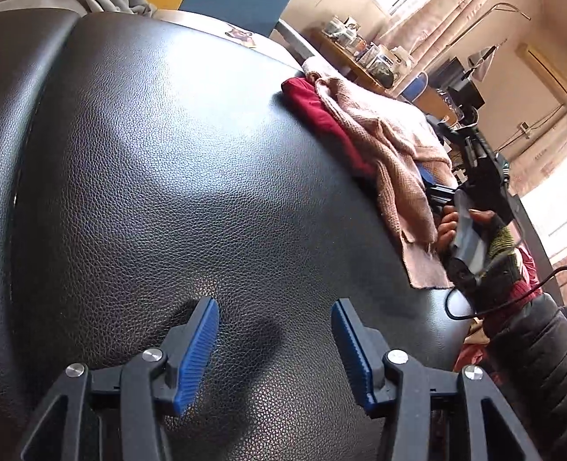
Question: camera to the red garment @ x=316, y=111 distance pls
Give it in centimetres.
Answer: 31.5 centimetres.

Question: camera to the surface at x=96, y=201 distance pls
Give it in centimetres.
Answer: 12.0 centimetres.

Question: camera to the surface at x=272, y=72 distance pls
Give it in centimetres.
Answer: 35.4 centimetres.

